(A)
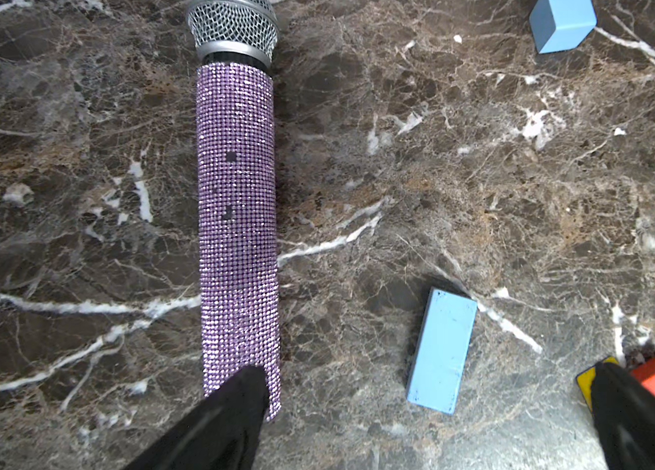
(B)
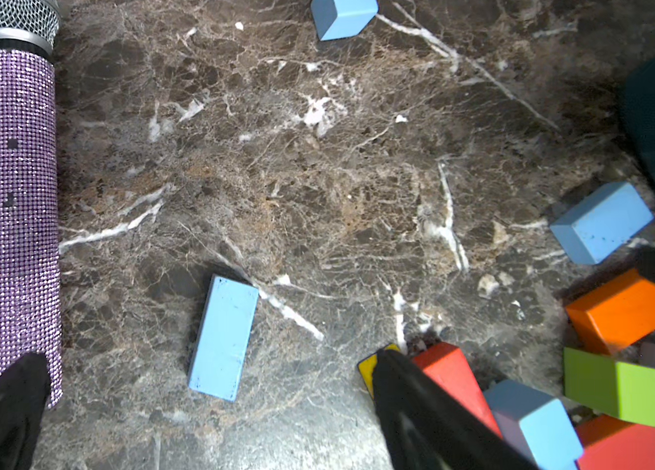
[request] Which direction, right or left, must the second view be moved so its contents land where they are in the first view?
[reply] right
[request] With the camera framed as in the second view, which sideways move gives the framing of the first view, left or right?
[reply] left
